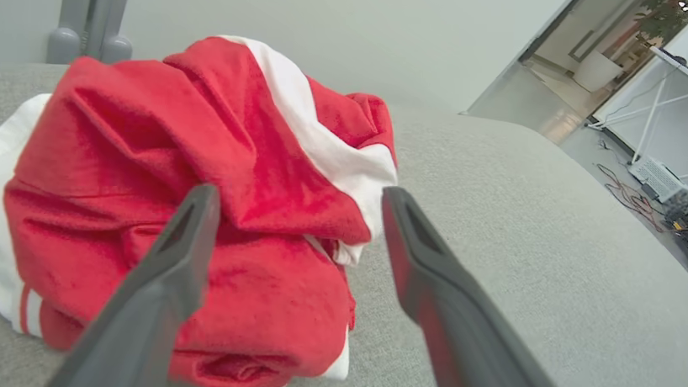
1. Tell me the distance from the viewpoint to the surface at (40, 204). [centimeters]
14.4 cm.
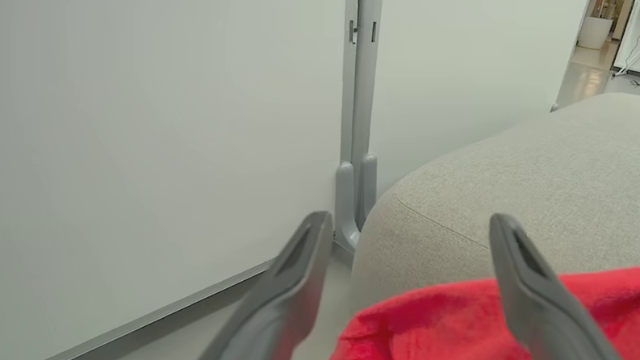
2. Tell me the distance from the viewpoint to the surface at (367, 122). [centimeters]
79.9 cm.
